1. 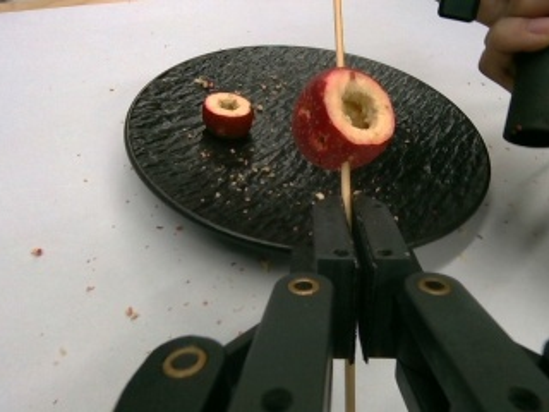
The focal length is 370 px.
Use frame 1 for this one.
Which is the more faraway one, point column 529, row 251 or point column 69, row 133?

point column 69, row 133

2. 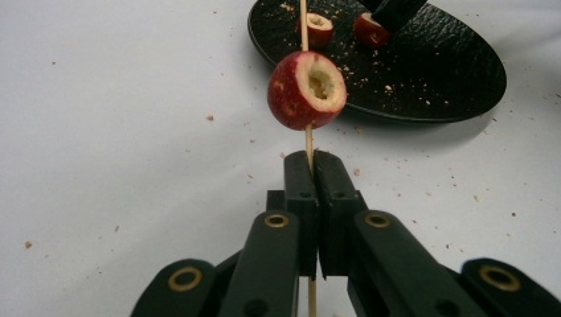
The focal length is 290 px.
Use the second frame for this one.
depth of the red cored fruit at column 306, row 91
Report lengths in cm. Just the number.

8.6

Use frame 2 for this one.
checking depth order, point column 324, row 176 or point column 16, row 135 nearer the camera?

point column 324, row 176

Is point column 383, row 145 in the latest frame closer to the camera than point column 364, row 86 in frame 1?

no

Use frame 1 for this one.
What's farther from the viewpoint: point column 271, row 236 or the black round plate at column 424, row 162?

black round plate at column 424, row 162

